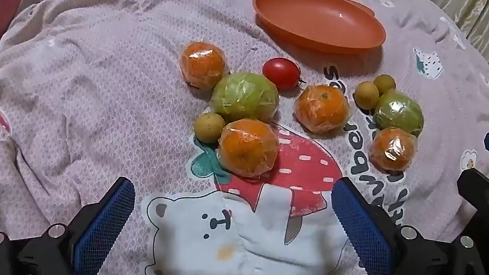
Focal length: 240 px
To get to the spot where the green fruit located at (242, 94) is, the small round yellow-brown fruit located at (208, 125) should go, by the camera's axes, 0.02 meters right, 0.02 meters up and 0.00 meters forward.
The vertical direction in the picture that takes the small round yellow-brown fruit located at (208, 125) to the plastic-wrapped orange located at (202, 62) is up.
